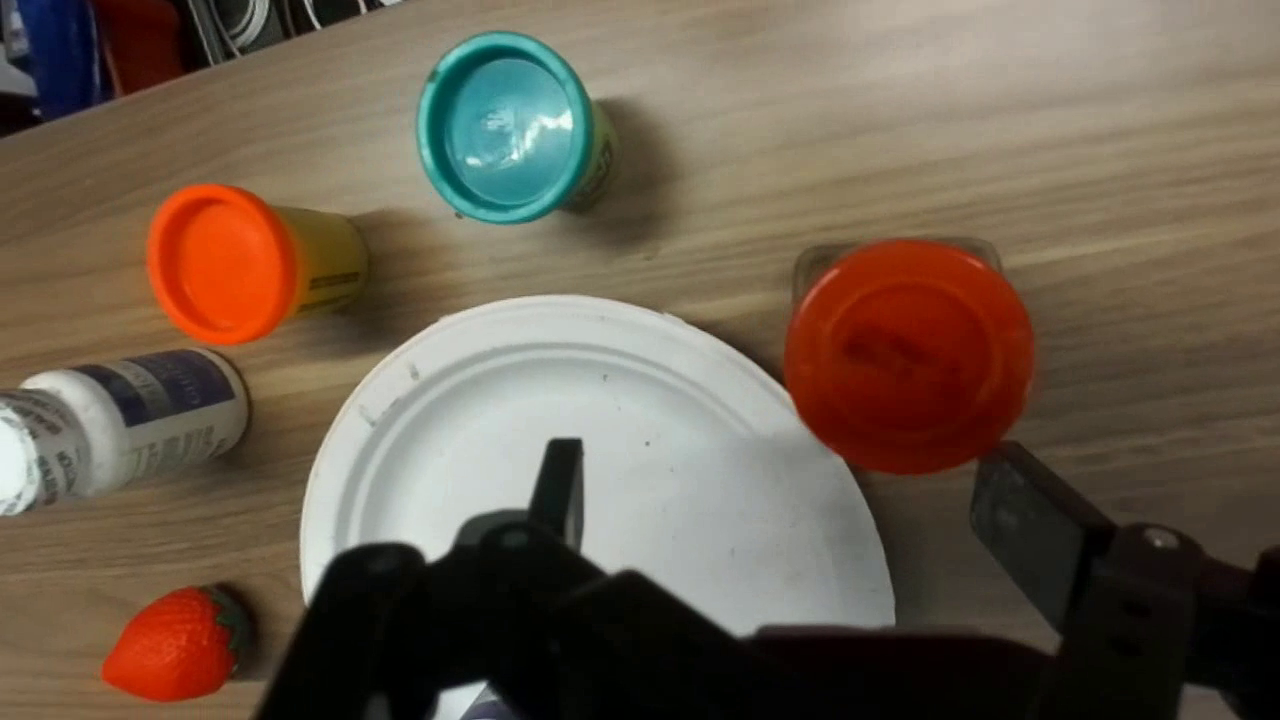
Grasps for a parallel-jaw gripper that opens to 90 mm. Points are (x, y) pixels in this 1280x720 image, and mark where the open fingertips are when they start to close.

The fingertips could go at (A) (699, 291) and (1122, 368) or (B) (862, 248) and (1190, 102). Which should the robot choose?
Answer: A

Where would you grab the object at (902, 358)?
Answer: [[760, 407], [1045, 262]]

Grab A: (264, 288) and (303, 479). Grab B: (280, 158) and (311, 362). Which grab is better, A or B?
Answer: B

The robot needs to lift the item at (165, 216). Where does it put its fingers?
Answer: [[267, 159], [293, 363]]

